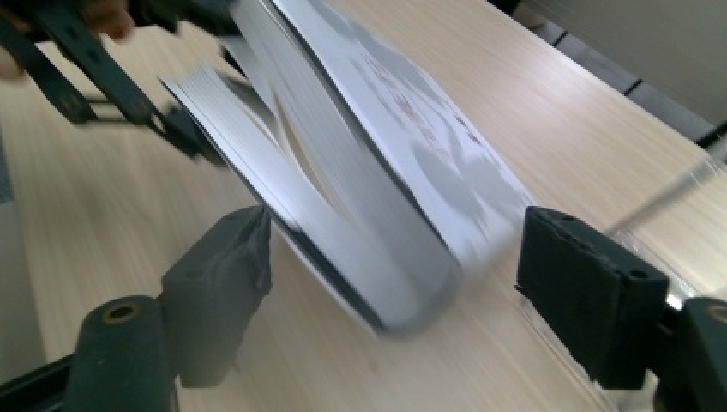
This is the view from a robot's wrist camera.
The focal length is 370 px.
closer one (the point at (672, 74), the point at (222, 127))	The point at (222, 127)
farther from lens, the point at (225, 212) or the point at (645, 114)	The point at (645, 114)
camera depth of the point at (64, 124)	297 mm
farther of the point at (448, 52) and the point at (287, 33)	The point at (448, 52)
